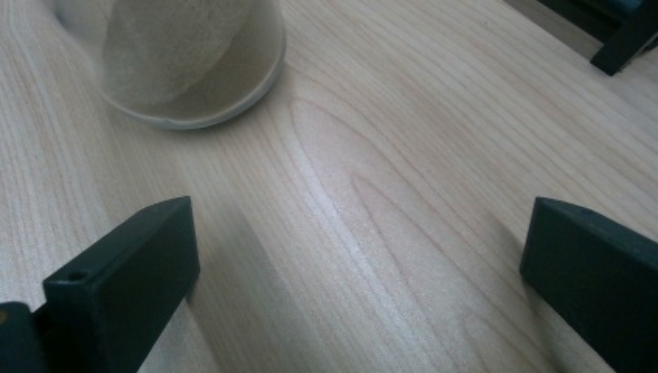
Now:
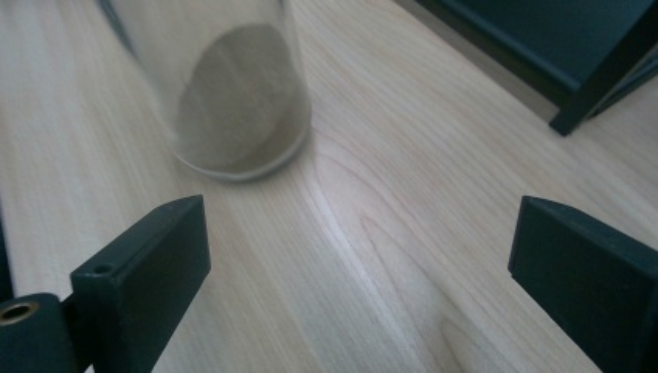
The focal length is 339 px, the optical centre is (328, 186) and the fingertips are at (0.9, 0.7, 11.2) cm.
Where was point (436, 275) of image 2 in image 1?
[454, 251]
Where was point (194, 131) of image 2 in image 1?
[125, 62]
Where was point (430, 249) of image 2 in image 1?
[444, 216]
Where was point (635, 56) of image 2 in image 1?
out of view
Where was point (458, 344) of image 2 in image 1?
[487, 344]
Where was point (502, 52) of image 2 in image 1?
out of view
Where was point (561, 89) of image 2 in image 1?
[603, 21]
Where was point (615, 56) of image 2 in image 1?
out of view
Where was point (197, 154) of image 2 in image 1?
[128, 93]
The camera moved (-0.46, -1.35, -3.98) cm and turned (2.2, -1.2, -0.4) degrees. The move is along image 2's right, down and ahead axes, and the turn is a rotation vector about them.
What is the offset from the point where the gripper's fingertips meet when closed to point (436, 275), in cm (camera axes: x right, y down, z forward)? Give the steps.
Same point in image 1: (454, 251)
Lens distortion: small
With the camera's turn undone = (454, 251) rotated by (-2.2, 1.2, 0.4) degrees = (463, 266)
Shift in x = 463 − 436 = 27 px
Pixels from centre = 463 − 328 = 135 px
Depth = (focal length × move right − pixels from centre × move ahead) / shift = (339 × (-0.46) − 135 × (-3.98)) / 27 = (-155.94 − (-537.3)) / 27 = 381.36 / 27 = 14.1 cm
Right of the camera = (x − centre x) × depth / focal length = (436 − 328) × 14.1 / 339 = 4.5 cm
Down from the camera = (y − centre y) × depth / focal length = (275 − 186) × 14.1 / 339 = 3.7 cm
From the fingertips = (right, down, depth) − fingertips = (4.5, 3.7, 14.1) − (0.9, 0.7, 11.2) = (3.6, 3.0, 2.9) cm
Between the fingers? no
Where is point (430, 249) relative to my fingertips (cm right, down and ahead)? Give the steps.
Same point in image 1: (444, 216)
Lens distortion: small
With the camera's turn undone = (444, 216) rotated by (-2.2, 1.2, 0.4) degrees = (452, 230)
Shift in x = 452 − 430 = 22 px
Pixels from centre = 452 − 328 = 124 px
Depth = (focal length × move right − pixels from centre × move ahead) / shift = (339 × (-0.46) − 124 × (-3.98)) / 22 = (-155.94 − (-493.52)) / 22 = 337.58 / 22 = 15.3 cm
Right of the camera = (x − centre x) × depth / focal length = (430 − 328) × 15.3 / 339 = 4.6 cm
Down from the camera = (y − centre y) × depth / focal length = (249 − 186) × 15.3 / 339 = 2.8 cm
From the fingertips = (right, down, depth) − fingertips = (4.6, 2.8, 15.3) − (0.9, 0.7, 11.2) = (3.7, 2.1, 4.1) cm
Between the fingers? no
